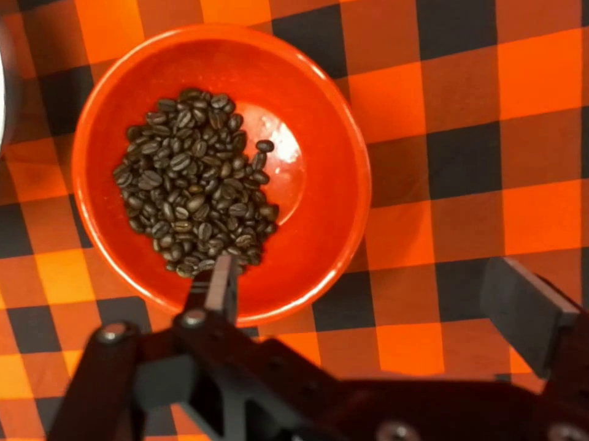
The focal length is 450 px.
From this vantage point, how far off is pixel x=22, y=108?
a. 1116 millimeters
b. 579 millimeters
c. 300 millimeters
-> c
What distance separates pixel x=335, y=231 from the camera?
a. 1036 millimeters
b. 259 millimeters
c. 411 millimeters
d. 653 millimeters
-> b
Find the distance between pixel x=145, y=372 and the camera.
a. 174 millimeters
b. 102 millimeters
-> b
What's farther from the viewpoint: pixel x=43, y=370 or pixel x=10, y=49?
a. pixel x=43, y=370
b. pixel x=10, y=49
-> a
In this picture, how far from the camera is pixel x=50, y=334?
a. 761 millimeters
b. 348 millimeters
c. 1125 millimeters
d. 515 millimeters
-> b
